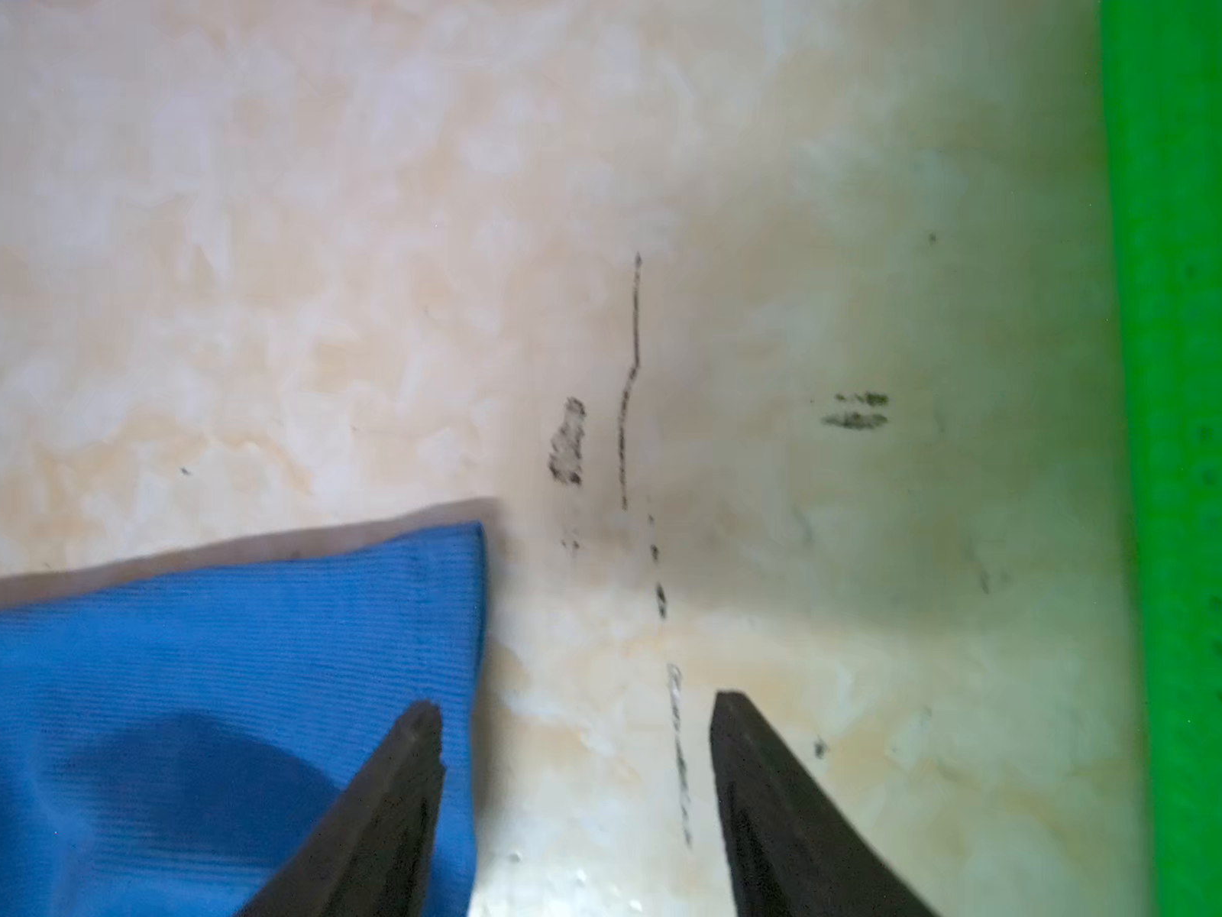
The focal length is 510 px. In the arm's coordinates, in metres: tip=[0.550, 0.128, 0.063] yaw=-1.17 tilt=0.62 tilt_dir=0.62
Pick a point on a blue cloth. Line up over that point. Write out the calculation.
Blue cloth: pixel (100, 753)
Spot straight below the gripper: (593, 674)
Offset right in the picture ≈ -0.148 m
Offset up in the picture ≈ -0.025 m
Picture right, in the arm's axes = (cos(yaw), sin(yaw)) = (cos(-1.17), sin(-1.17)) = (0.390, -0.921)
Picture up, in the arm's axes = (-sin(yaw), cos(yaw)) = (0.921, 0.390)
Move = offset right · picture right + offset up · picture up = -0.148 · (0.390, -0.921) + (-0.025) · (0.921, 0.390) = (-0.081, 0.127) m
Goal = tip + move = (0.550, 0.128) + (-0.081, 0.127) = (0.469, 0.255) m
Length of the move = √((-0.081)² + 0.127²) = 0.151 m
Lined up before moving (within 0.02 m)? 0.151 ≥ 0.02, so no
